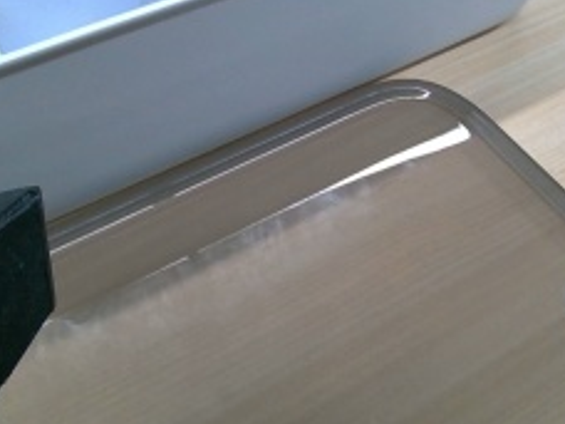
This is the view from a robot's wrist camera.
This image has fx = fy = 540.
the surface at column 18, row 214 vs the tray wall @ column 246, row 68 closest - The surface at column 18, row 214.
